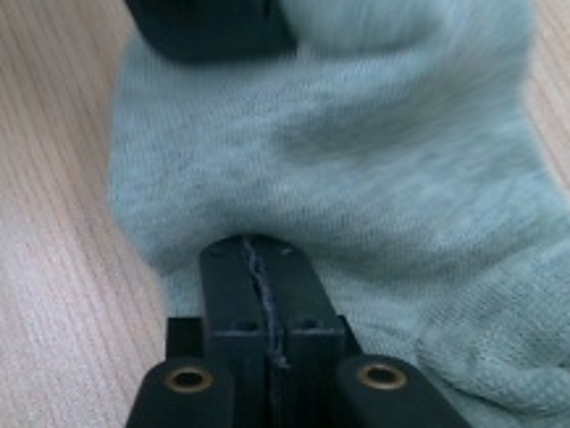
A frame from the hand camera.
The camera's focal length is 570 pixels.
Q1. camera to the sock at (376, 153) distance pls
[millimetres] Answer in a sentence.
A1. The photo places the sock at (376, 153) at a depth of 113 mm.

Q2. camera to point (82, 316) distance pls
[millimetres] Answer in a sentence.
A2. The photo places point (82, 316) at a depth of 113 mm.

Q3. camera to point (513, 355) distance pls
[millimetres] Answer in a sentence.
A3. The photo places point (513, 355) at a depth of 95 mm.

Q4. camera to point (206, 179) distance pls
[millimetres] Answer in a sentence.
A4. The photo places point (206, 179) at a depth of 88 mm.

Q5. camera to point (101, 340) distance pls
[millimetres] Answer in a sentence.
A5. The photo places point (101, 340) at a depth of 112 mm.

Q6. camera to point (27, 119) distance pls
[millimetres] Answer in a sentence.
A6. The photo places point (27, 119) at a depth of 127 mm.

